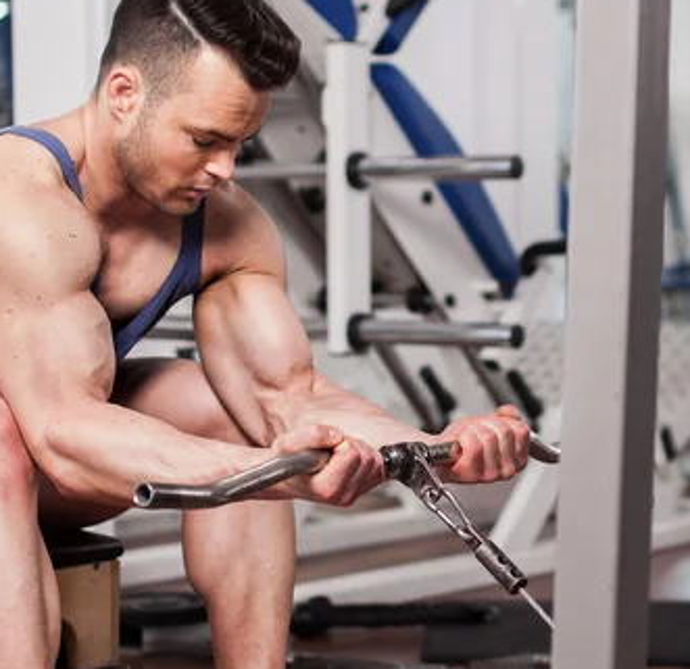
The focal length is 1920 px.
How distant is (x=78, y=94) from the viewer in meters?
3.25

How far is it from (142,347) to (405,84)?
810mm

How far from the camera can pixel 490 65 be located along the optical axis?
213 inches

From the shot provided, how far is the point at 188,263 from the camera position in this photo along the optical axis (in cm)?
249

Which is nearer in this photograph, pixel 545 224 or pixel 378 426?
pixel 378 426

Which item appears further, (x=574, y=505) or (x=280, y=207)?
(x=280, y=207)

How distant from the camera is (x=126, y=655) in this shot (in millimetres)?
3365

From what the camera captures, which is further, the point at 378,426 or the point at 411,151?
the point at 411,151

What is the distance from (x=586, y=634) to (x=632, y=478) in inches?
4.9

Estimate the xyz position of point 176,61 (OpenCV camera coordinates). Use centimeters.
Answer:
(-19, -32, 223)

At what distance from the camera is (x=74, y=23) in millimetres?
3256

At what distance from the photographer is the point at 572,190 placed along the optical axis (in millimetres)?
1463

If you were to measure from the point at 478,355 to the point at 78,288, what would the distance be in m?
2.30

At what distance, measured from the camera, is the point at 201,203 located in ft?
8.12

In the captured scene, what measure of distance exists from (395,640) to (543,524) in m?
0.84

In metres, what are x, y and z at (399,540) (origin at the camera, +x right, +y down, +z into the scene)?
(0.13, 0.50, 4.66)

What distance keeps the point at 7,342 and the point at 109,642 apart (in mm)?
563

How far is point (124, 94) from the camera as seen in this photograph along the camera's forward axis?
2.28 metres

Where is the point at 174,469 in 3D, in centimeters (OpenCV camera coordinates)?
(-18, 14, 204)

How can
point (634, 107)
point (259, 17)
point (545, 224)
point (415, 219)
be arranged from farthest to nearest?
point (545, 224) → point (415, 219) → point (259, 17) → point (634, 107)

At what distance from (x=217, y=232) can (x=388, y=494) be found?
2888 mm

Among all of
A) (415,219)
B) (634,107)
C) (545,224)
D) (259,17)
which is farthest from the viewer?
(545,224)

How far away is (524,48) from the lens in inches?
227
